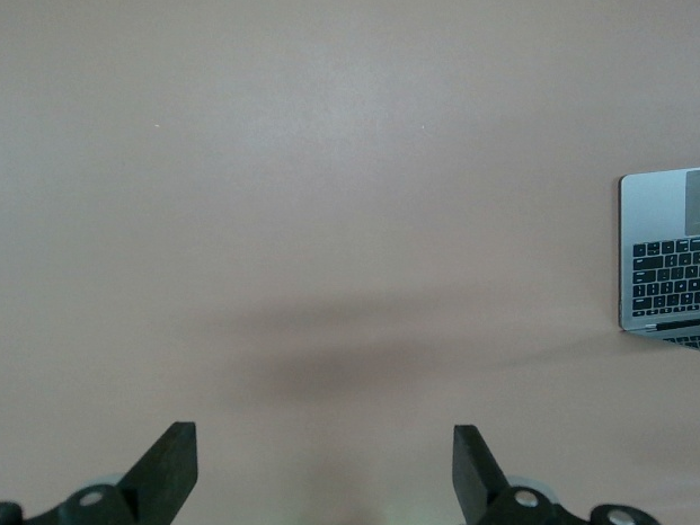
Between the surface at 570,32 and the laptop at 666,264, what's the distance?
About 326 millimetres apart.
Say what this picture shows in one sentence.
Two dark gripper fingers reach in from the bottom over a mostly bare, pale surface, with part of an open silver laptop at the right edge.
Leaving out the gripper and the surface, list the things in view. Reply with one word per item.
Laptop
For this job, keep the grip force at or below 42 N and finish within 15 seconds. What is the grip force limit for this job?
42 N
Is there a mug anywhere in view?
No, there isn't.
